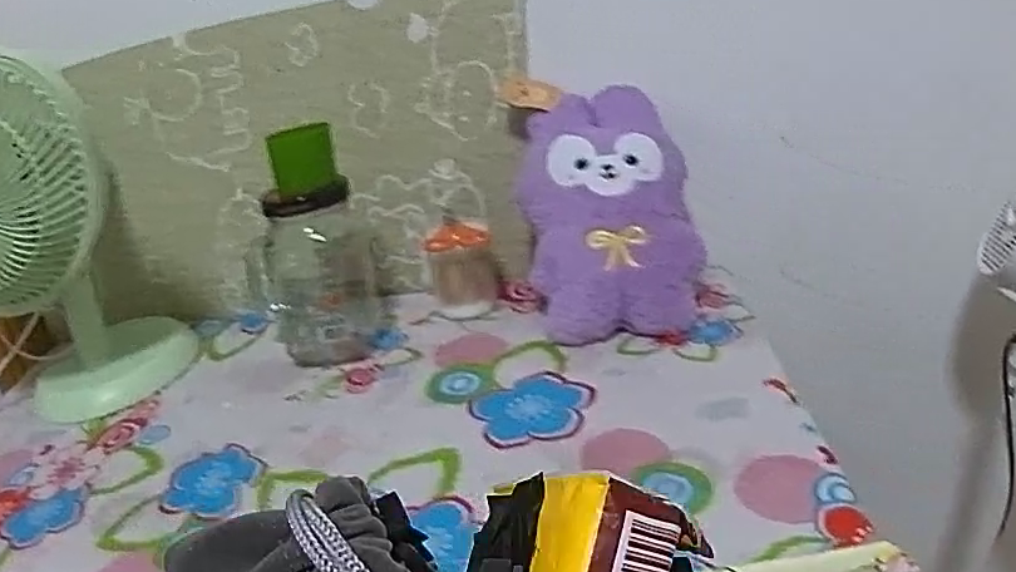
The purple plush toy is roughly 12.1 cm across.
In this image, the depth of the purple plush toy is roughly 57.1 cm.
